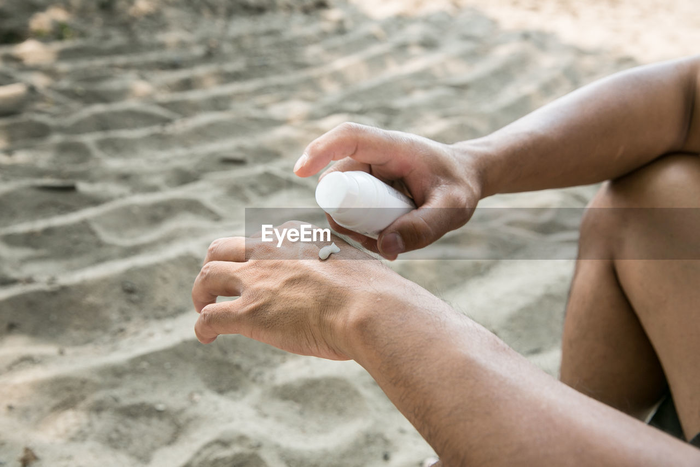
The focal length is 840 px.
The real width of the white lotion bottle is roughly 0.04m.
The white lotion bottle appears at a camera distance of 0.56m.
